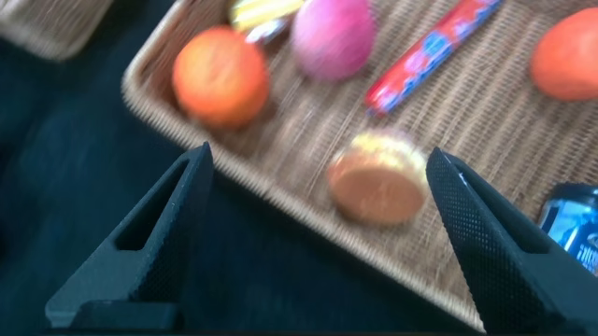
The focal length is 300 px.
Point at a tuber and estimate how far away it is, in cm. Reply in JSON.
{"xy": [379, 187], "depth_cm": 22.2}
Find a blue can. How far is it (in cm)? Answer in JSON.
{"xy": [571, 224], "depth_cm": 23.9}
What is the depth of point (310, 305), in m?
0.271
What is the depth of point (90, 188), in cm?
27.5
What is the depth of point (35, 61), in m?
0.286
